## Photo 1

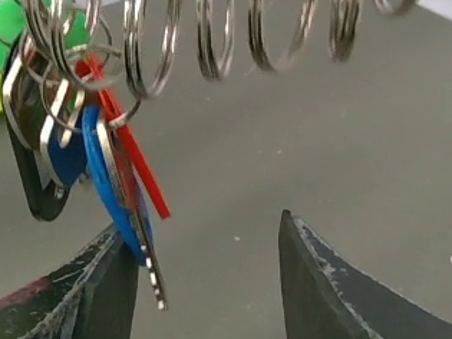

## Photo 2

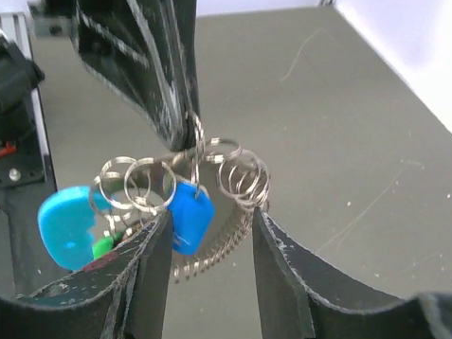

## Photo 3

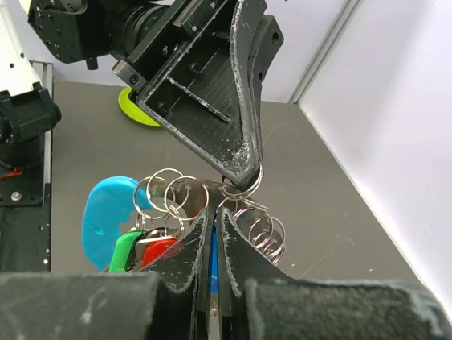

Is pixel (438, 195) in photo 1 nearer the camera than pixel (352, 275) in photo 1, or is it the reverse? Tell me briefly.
It's pixel (352, 275) in photo 1.

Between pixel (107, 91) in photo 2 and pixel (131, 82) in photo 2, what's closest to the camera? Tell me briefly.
Pixel (131, 82) in photo 2 is closest.

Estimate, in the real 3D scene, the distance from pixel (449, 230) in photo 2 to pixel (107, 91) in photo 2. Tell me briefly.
Straight line: 59.8 cm.

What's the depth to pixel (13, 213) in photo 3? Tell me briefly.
It's about 46.7 cm away.

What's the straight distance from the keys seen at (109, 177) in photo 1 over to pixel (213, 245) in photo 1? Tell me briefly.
They're about 32.0 cm apart.

